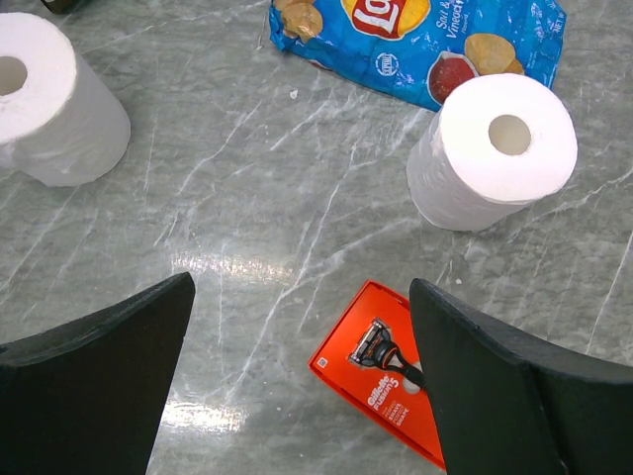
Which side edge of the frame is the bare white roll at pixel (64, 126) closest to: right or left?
Left.

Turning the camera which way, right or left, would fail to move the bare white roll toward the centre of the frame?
Right.

